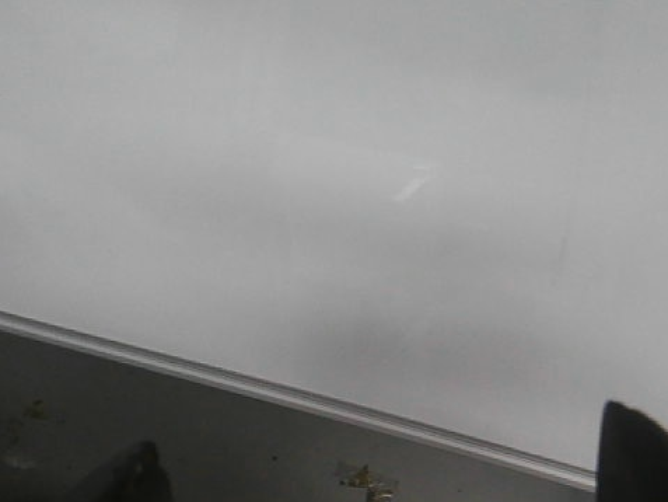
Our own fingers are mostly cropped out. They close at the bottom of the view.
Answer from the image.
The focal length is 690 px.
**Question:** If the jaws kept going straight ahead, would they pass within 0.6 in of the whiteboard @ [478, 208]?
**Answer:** No.

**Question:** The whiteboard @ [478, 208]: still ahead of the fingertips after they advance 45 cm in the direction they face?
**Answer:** No.

